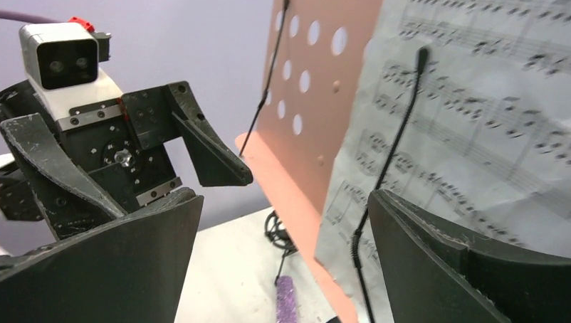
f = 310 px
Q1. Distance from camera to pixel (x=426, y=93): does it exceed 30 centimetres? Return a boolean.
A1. false

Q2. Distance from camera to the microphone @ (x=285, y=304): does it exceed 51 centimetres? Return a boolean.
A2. true

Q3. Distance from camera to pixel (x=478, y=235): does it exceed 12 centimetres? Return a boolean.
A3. false

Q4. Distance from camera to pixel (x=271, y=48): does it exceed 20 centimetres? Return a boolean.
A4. true

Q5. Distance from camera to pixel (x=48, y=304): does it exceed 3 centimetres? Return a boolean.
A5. true

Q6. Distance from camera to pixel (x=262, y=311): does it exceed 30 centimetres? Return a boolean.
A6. true

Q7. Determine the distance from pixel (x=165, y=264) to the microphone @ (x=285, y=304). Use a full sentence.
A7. Pixel (x=165, y=264) and the microphone @ (x=285, y=304) sit about 60.1 centimetres from each other.

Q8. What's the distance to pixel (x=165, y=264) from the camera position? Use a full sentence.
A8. The estimated depth of pixel (x=165, y=264) from the camera is 10.9 centimetres.

